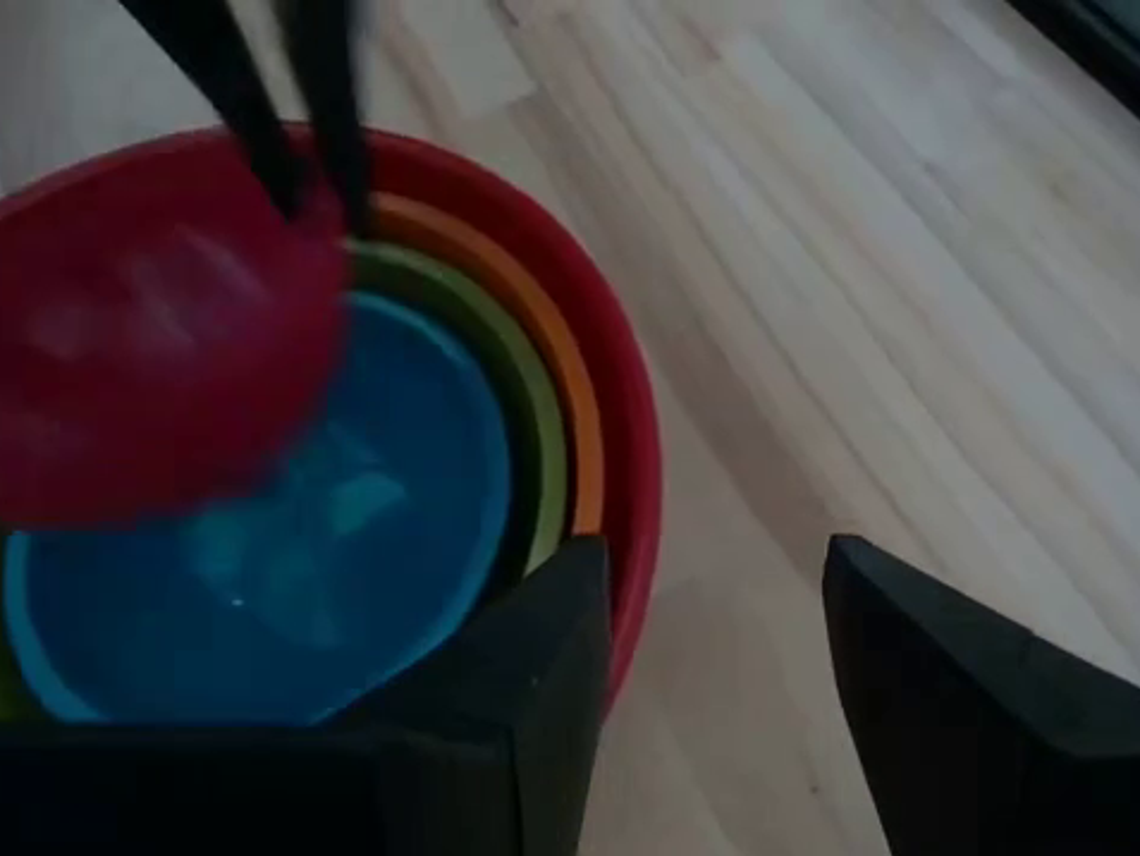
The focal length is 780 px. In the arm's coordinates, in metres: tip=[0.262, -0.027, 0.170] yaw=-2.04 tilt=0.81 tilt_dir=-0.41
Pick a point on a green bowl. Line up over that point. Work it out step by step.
Green bowl: pixel (402, 273)
Spot straight below the gripper: (700, 714)
Error right in the image ≈ -0.094 m
Error up in the image ≈ 0.128 m
Image right, in the arm's axes = (cos(yaw), sin(yaw)) = (cos(-2.04), sin(-2.04)) = (-0.452, -0.892)
Image up, in the arm's axes = (-sin(yaw), cos(yaw)) = (0.892, -0.452)
Move = error right · image right + error up · image up = -0.094 · (-0.452, -0.892) + 0.128 · (0.892, -0.452) = (0.157, 0.026) m
Goal = tip + move = (0.262, -0.027) + (0.157, 0.026) = (0.419, -0.001) m
Length of the move = √(0.157² + 0.026²) = 0.159 m
Lined up already (within 0.02 m)? 0.159 ≥ 0.02, so no
